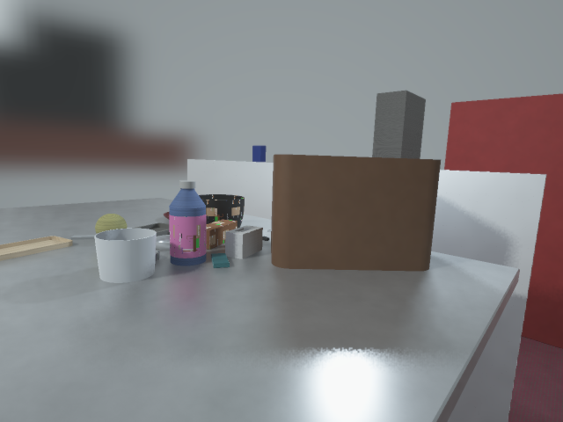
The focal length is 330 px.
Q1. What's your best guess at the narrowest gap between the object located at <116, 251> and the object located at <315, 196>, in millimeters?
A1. Around 211 mm.

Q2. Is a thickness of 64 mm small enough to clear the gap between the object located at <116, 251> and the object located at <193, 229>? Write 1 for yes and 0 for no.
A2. 0

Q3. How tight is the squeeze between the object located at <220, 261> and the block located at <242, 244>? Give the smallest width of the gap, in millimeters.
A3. Around 9 mm.

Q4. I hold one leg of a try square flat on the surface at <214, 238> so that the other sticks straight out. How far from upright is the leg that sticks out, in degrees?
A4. Around 90°.

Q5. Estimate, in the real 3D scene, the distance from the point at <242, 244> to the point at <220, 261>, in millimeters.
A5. Around 65 mm.

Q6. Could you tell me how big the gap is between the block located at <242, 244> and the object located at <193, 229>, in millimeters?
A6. Around 42 mm.

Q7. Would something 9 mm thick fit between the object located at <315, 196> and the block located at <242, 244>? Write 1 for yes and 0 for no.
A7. 1

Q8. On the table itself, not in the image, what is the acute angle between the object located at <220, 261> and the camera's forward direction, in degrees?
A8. Around 17°.

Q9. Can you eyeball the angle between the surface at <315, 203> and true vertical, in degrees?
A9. Around 0°.

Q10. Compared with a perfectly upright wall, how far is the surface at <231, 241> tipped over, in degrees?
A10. Around 0°.

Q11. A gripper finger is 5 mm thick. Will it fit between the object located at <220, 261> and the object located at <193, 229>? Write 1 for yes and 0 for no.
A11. 1

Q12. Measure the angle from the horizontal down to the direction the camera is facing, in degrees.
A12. Around 9°.

